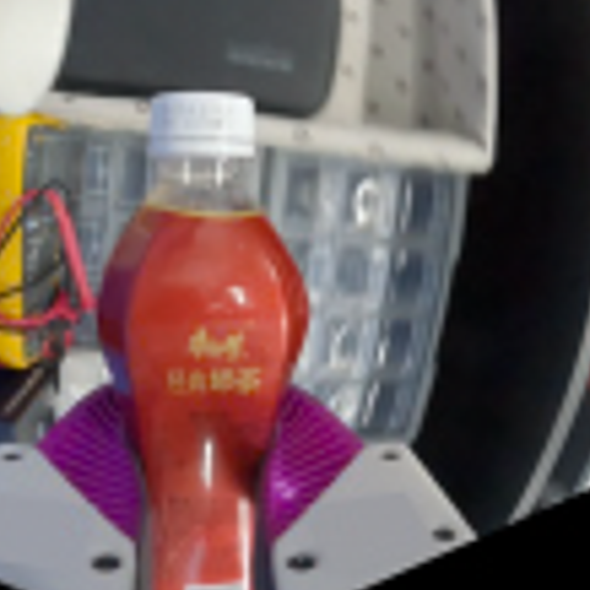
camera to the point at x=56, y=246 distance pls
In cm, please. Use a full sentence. Relative to the camera, the point at x=56, y=246 sits at a depth of 30.8 centimetres.
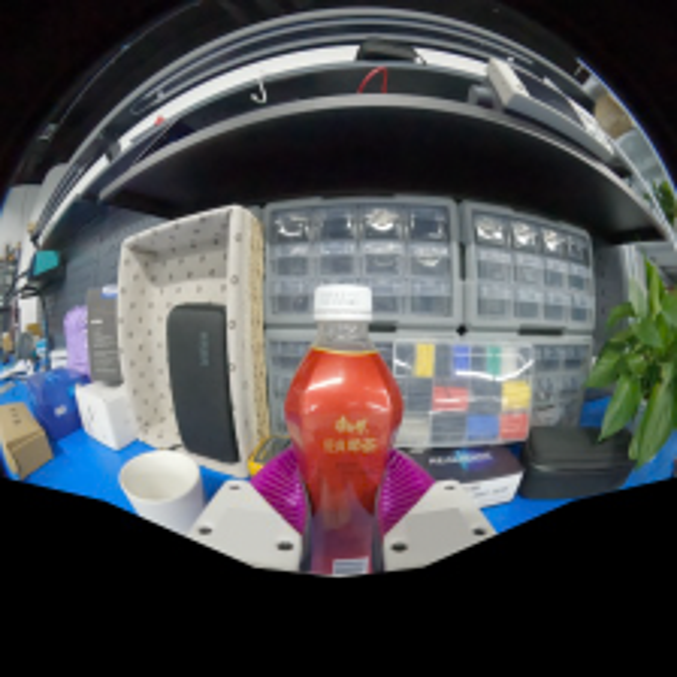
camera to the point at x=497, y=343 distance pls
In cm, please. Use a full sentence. Relative to the camera, the point at x=497, y=343 sits at a depth of 29.2 centimetres.
